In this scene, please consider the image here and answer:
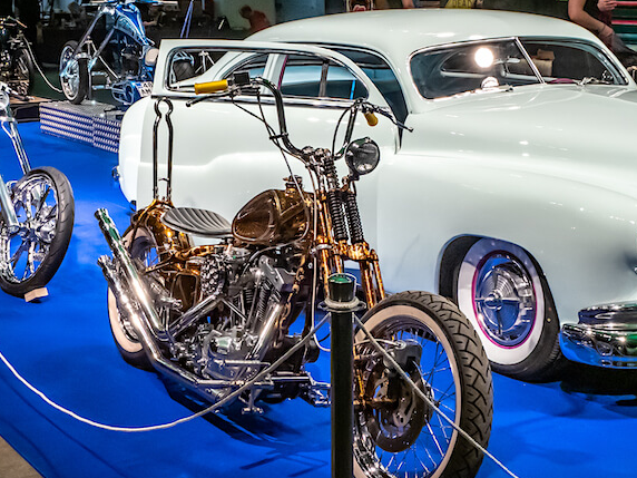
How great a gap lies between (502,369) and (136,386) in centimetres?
156

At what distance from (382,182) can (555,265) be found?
1040mm

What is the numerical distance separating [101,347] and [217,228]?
1.18 m

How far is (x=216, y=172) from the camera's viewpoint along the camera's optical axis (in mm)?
5855

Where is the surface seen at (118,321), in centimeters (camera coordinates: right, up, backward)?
(-88, -36, -494)

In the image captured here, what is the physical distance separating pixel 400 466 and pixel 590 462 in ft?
2.39

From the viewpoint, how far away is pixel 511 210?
4.33 metres

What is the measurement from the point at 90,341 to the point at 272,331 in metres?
1.67

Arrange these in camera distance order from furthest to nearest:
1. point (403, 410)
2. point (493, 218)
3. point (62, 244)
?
point (62, 244), point (493, 218), point (403, 410)

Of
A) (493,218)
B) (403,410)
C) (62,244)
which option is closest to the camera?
(403,410)

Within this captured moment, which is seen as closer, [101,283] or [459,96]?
[459,96]

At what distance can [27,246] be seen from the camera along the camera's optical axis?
6094mm

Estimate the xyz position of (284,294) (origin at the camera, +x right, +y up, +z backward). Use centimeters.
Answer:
(-12, -20, -394)

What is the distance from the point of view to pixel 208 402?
4.50 m

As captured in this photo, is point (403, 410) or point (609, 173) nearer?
point (403, 410)

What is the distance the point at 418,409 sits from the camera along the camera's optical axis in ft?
11.2

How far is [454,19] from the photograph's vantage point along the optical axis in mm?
5510

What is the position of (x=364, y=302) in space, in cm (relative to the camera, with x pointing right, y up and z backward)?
(15, -21, -360)

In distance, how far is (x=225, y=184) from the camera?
5793 millimetres

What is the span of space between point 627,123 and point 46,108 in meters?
9.35

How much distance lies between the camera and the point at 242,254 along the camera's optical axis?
407 cm

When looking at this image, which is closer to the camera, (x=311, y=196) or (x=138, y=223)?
(x=311, y=196)

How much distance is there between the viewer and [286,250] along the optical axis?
4033mm
